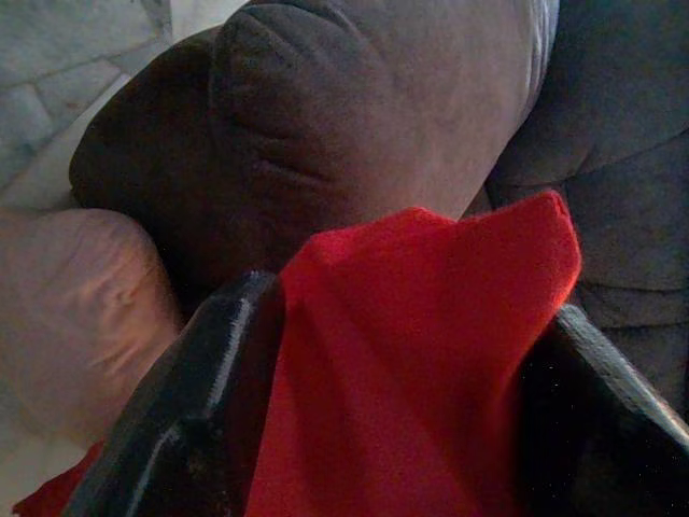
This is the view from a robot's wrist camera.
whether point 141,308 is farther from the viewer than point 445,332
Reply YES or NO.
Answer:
YES
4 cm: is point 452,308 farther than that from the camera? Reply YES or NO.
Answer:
YES
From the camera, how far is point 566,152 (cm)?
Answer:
67.3 cm
